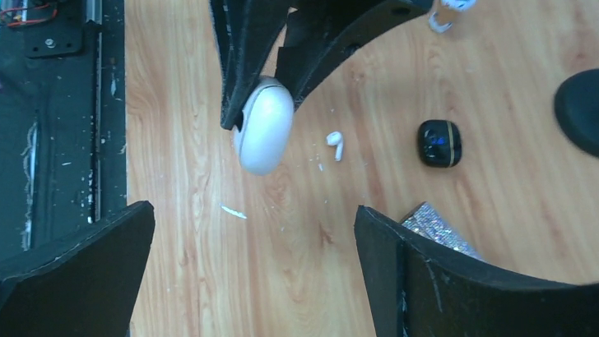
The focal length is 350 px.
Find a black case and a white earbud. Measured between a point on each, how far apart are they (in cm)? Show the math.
Black case: at (439, 144), depth: about 37.0 cm
White earbud: at (338, 142), depth: about 38.6 cm
Gap in the image plane: about 10.4 cm
Depth gap = 38.6 - 37.0 = 1.6 cm
Total distance = sqrt(gap in the image plane^2 + depth gap^2) = sqrt(10.4^2 + 1.6^2) = 10.5 cm
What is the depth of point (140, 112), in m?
0.41
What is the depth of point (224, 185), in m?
0.38
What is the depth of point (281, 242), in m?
0.36
